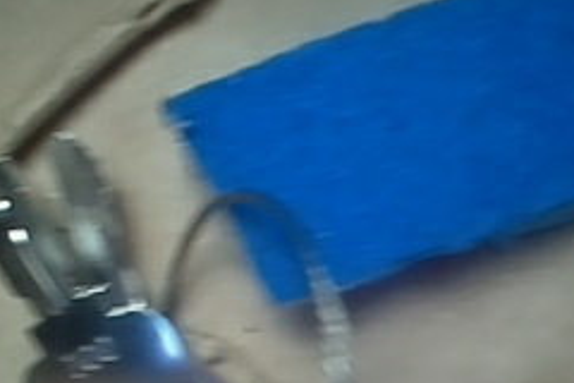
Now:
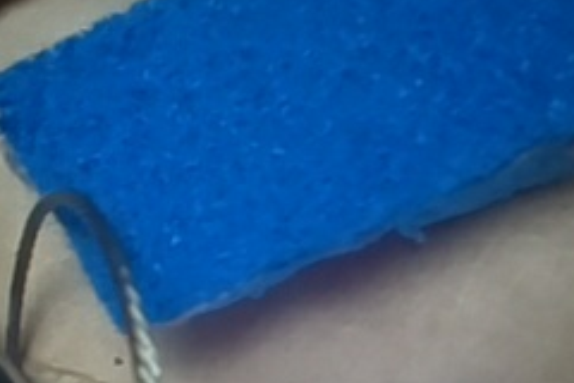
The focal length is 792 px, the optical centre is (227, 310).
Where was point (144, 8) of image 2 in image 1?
[309, 49]
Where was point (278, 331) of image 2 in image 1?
[386, 314]
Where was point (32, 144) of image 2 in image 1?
[211, 150]
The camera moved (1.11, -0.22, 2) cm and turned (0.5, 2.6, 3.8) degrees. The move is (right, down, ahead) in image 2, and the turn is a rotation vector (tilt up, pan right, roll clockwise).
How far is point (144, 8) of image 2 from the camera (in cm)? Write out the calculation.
Match in image 1: (309, 49)
Lens distortion: small
With the camera's turn undone = (309, 49) rotated by (-0.5, -2.6, -3.8) degrees = (256, 54)
Parallax in x = 256 − 144 = 112 px
Pixels from centre = 256 − 227 = 29 px
Depth = (focal length × move right − pixels from centre × move ahead) / parallax = (792 × 1.11 − 29 × 2) / 112 = (879.12 − 58) / 112 = 821.12 / 112 = 7.3 cm
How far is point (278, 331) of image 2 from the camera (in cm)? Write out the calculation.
Match in image 1: (386, 314)
Lens distortion: small
With the camera's turn undone = (386, 314) rotated by (-0.5, -2.6, -3.8) degrees = (349, 312)
Parallax in x = 349 − 278 = 71 px
Pixels from centre = 349 − 227 = 122 px
Depth = (focal length × move right − pixels from centre × move ahead) / parallax = (792 × 1.11 − 122 × 2) / 71 = (879.12 − 244) / 71 = 635.12 / 71 = 8.9 cm
